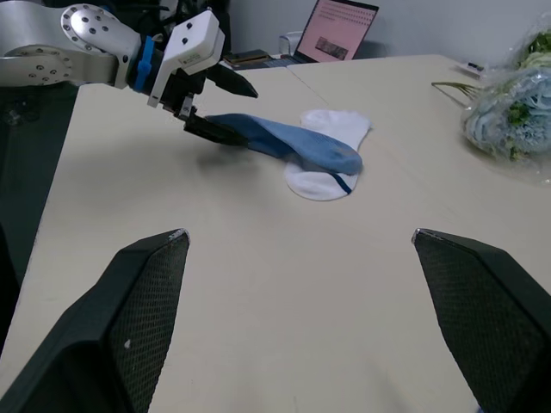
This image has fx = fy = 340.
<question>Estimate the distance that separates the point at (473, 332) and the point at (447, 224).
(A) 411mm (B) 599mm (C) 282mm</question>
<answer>C</answer>
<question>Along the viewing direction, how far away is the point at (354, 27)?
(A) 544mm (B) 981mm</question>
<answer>B</answer>
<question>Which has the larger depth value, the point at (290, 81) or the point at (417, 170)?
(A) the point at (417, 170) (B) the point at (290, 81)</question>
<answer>B</answer>
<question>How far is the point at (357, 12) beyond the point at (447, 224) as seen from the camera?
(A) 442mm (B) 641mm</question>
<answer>B</answer>
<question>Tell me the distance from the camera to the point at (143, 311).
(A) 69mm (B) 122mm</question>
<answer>A</answer>
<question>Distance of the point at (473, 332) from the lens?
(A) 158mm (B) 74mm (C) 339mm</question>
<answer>B</answer>
